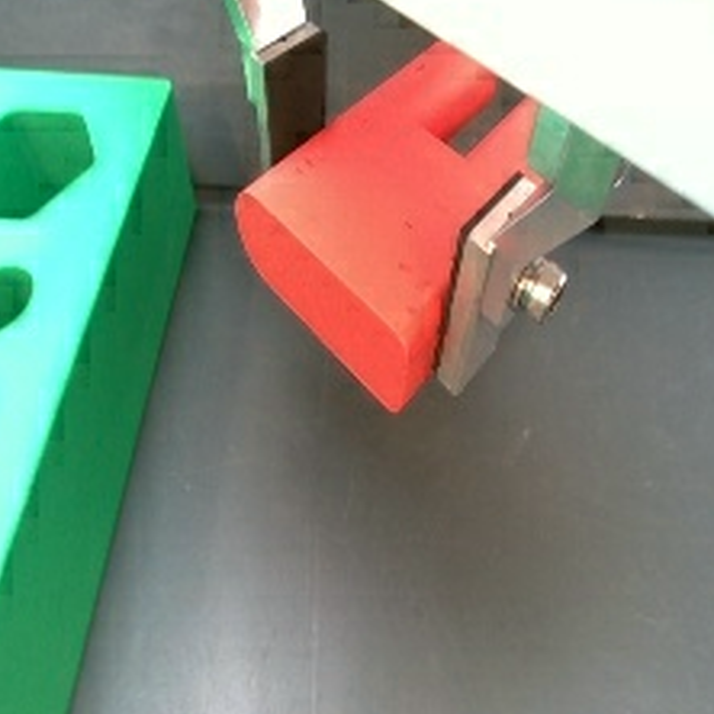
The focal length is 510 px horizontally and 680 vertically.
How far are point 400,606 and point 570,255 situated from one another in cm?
15.0

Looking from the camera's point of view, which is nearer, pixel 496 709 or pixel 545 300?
pixel 545 300

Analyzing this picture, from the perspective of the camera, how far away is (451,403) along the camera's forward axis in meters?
0.195

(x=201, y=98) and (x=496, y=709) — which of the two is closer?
(x=496, y=709)

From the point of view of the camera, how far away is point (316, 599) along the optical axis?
15.7 centimetres

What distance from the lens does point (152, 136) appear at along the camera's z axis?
184mm

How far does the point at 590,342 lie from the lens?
0.698 feet

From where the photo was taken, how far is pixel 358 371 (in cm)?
14.2

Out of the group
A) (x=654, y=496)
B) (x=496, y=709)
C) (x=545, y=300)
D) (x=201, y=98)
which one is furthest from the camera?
(x=201, y=98)

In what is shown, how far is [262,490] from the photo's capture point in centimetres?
17.3

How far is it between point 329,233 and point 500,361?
95mm

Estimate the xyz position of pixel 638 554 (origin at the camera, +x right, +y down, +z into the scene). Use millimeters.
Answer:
(94, 50, 170)

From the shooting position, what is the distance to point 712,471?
0.612ft

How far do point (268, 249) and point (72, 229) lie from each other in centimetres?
6.5

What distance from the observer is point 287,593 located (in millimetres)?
158

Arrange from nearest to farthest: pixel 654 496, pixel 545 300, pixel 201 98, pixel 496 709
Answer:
pixel 545 300, pixel 496 709, pixel 654 496, pixel 201 98

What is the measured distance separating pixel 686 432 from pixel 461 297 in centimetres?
12.6

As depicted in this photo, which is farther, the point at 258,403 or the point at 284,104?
the point at 258,403

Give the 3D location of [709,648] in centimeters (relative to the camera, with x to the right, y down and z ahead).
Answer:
(10.9, 6.7, 15.7)

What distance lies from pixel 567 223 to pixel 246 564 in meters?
0.120

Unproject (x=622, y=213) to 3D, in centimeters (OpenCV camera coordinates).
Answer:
(12.4, -5.0, 23.9)

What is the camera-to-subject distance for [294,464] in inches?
7.04

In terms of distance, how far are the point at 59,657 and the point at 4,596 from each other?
3.1 centimetres
